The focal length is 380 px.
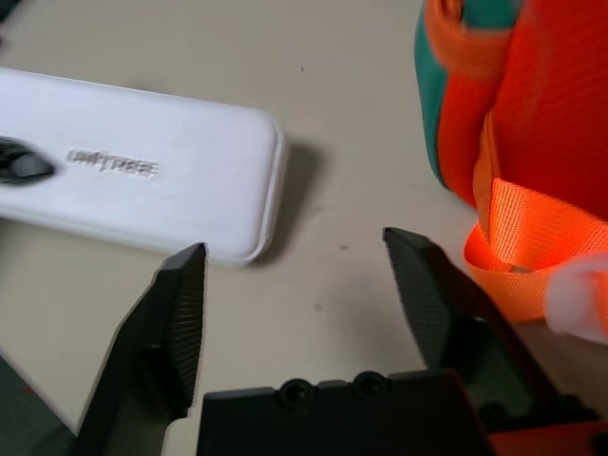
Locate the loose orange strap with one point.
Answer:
(518, 237)

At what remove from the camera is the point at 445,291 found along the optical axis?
9.8 cm
